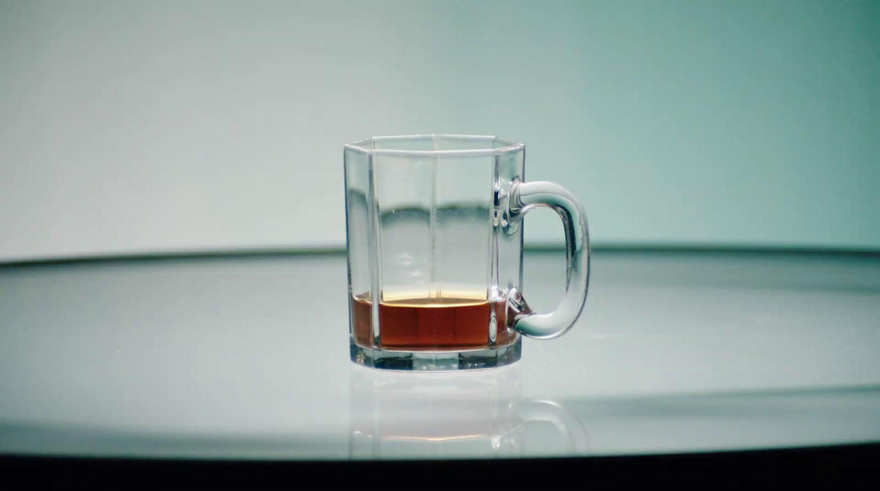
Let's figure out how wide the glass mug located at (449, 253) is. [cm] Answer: Maybe 11 cm.
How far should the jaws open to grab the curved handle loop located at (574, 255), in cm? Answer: Best guess: 4 cm.
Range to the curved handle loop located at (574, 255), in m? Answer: It's about 0.74 m away.
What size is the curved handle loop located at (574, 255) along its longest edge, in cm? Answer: It comes to about 7 cm.
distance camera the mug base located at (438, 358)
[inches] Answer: It's roughly 29 in from the lens.
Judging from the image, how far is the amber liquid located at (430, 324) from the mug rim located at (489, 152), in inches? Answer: About 3 in.
